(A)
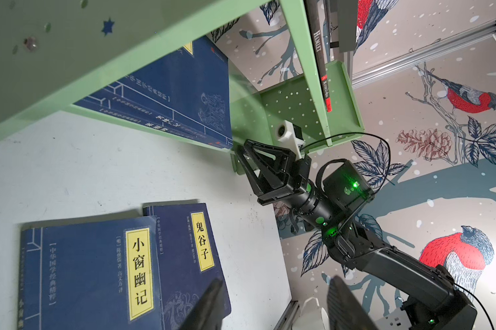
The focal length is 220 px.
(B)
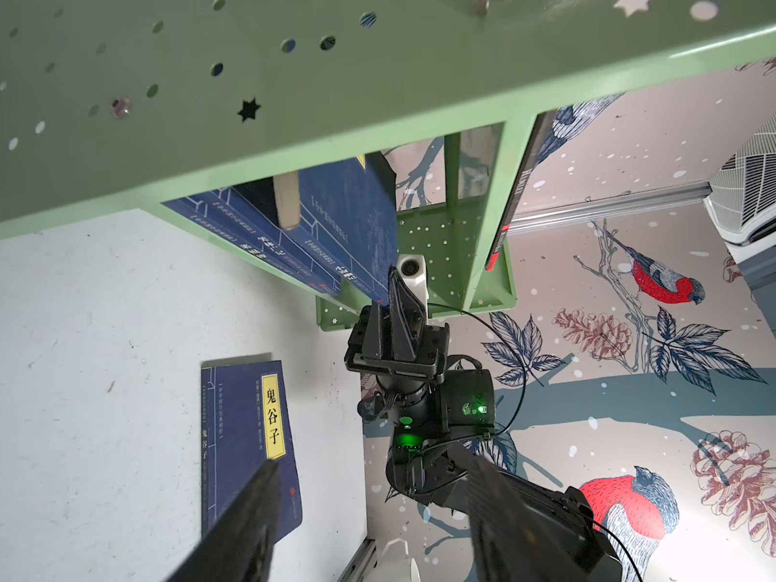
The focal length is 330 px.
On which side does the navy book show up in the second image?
Left.
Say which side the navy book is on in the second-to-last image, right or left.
Left.
